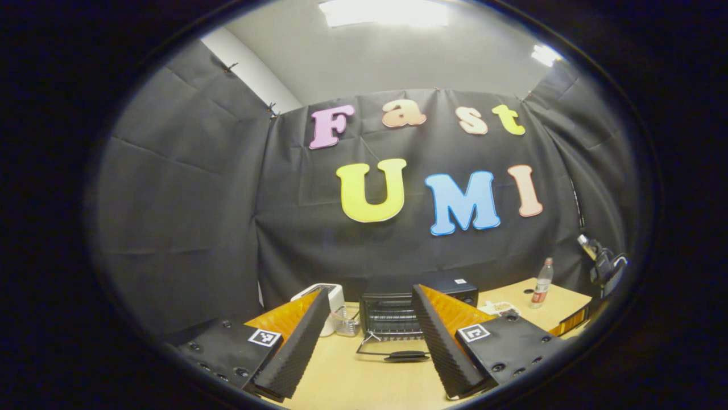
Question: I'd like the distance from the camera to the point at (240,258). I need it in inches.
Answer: about 28.6in

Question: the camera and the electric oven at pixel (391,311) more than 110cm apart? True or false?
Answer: false

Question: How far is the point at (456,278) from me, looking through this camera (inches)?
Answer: about 20.3in

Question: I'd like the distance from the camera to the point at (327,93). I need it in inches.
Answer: about 92.8in

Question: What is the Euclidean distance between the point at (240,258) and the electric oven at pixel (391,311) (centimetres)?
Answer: about 75.4cm

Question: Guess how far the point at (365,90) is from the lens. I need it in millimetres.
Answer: about 2281mm

